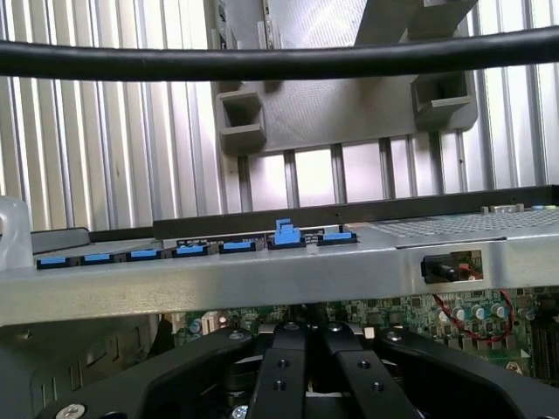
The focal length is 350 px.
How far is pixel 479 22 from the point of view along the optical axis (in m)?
0.276

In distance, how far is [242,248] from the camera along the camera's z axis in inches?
5.50

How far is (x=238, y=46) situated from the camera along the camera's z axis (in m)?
0.283

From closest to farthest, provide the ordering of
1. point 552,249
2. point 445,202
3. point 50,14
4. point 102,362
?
point 552,249, point 102,362, point 445,202, point 50,14

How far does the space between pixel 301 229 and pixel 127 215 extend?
156 millimetres

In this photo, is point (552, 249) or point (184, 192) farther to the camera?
point (184, 192)

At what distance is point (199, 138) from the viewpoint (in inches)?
11.68

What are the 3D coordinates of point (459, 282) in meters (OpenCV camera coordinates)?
(0.061, 0.023, 0.114)

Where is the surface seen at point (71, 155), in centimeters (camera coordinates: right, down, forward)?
(-18.8, -5.2, 30.8)

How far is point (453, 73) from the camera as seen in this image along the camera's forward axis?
244mm

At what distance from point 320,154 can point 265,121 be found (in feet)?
0.172

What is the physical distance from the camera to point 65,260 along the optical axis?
145 millimetres

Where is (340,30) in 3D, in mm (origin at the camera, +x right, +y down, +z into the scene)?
(50, -150, 279)

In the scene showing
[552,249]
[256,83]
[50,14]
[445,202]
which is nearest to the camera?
[552,249]

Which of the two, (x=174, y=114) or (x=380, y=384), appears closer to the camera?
(x=380, y=384)

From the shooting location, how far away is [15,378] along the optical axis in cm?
14.1

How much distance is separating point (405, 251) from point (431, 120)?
0.632 ft

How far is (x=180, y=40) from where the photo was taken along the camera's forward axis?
0.968ft

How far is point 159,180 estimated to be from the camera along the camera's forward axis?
300 mm

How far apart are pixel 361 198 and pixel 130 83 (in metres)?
0.225

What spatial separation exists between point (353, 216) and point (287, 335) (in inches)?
6.67

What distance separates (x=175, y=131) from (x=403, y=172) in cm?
19.8
